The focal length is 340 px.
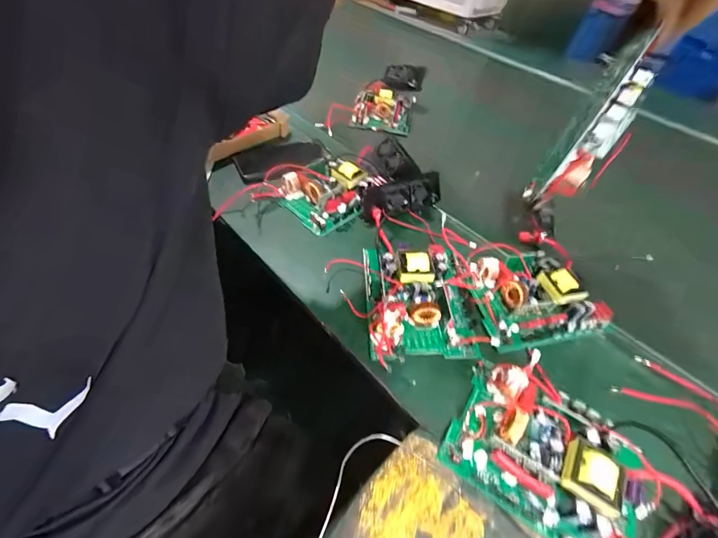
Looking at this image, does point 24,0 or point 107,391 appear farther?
point 107,391

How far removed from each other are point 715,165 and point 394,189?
916mm

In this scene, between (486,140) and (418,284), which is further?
(486,140)

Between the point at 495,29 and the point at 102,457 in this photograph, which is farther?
the point at 495,29

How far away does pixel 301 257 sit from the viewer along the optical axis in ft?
1.576

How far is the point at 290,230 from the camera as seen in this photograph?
0.509 meters

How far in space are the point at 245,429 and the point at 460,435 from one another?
0.241m

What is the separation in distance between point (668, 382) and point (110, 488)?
58.5cm

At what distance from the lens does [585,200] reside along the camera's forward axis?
0.664 meters

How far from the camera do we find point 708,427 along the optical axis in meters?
0.354

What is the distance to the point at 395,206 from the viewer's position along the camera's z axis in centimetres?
51.3

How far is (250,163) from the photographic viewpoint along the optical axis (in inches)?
24.65

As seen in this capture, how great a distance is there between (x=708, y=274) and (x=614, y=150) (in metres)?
0.469

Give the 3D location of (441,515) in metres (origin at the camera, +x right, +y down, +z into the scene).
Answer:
(0.072, 0.214, 0.296)

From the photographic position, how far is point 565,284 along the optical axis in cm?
43.6

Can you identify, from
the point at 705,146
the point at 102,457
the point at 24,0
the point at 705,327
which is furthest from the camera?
the point at 705,146

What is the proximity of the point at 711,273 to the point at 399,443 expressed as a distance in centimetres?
67.4

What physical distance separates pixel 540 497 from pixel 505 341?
15.7 cm

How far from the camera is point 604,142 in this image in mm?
340

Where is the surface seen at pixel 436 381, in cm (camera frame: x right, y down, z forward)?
(8.4, 12.3, 37.2)

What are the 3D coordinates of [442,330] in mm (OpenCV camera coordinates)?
(101, 74, 410)

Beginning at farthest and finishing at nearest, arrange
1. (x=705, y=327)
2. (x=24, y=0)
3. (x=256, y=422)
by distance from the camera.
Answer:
1. (x=705, y=327)
2. (x=256, y=422)
3. (x=24, y=0)

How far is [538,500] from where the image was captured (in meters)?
0.300
